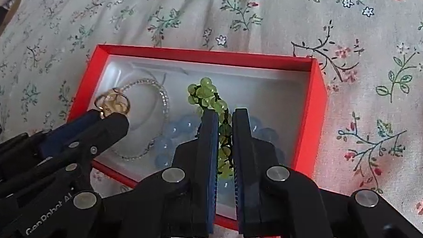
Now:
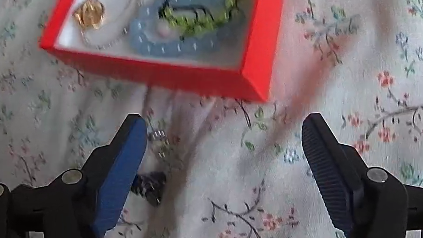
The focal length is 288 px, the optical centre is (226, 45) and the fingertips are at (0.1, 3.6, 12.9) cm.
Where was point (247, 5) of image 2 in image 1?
[286, 143]
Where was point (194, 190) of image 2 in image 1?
out of view
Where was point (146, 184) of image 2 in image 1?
out of view
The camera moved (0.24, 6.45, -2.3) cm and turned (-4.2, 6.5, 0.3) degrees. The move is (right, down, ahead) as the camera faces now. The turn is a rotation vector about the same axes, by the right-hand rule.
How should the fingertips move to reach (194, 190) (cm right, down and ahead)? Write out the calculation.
In image 1: out of view, so can't triangulate
Estimated depth ≈ 16.5 cm
Right of the camera ≈ -2.0 cm
Down from the camera ≈ 9.2 cm
From the fingertips = (right, down, depth) - fingertips = (-2.0, 9.2, 16.5) - (0.1, 3.6, 12.9) = (-2.1, 5.6, 3.6) cm
Between the fingers? no
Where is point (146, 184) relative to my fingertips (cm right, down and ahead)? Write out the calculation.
In image 1: out of view, so can't triangulate
Estimated depth ≈ 18.4 cm
Right of the camera ≈ -5.8 cm
Down from the camera ≈ 10.1 cm
From the fingertips = (right, down, depth) - fingertips = (-5.8, 10.1, 18.4) - (0.1, 3.6, 12.9) = (-5.9, 6.5, 5.5) cm
Between the fingers? no
